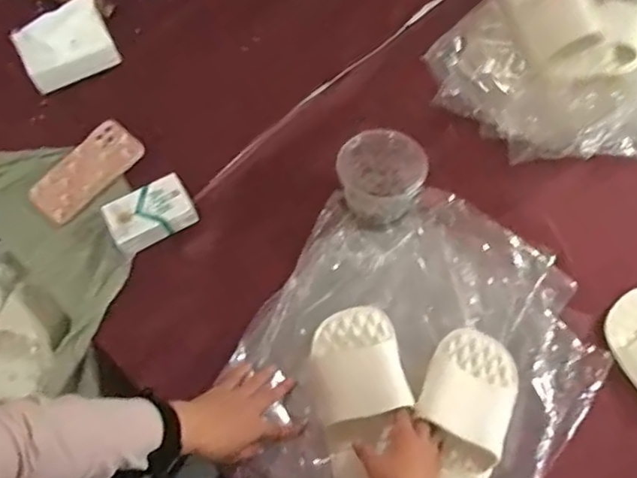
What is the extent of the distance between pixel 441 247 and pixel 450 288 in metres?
0.054

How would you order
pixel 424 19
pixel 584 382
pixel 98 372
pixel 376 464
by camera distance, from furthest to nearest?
1. pixel 424 19
2. pixel 98 372
3. pixel 584 382
4. pixel 376 464

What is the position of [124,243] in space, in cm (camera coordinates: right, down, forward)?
(-25.8, 0.6, 79.3)

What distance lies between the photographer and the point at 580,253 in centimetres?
76.9

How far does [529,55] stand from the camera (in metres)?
0.822

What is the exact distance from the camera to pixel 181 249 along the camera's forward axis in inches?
31.44

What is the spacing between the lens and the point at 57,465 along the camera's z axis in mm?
456

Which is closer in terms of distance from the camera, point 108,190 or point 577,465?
point 577,465

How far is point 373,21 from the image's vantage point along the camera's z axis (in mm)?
949

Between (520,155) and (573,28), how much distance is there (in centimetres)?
18.8

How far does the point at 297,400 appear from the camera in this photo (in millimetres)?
756

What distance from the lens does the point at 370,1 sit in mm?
942

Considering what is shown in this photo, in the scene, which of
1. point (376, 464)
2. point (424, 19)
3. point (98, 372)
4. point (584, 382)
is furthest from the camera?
point (424, 19)

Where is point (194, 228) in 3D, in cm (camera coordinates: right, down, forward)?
(-16.8, -1.5, 81.1)

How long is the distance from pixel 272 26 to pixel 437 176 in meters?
0.382

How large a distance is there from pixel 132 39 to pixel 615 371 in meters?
0.857

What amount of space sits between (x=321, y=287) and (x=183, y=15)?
20.35 inches

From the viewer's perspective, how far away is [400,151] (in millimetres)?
752

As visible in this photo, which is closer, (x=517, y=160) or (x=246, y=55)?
(x=517, y=160)

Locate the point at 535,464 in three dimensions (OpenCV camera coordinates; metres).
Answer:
(0.253, 0.262, 0.677)

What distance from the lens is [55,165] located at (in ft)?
2.769

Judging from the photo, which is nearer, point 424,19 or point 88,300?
point 88,300

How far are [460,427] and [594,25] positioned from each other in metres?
0.567
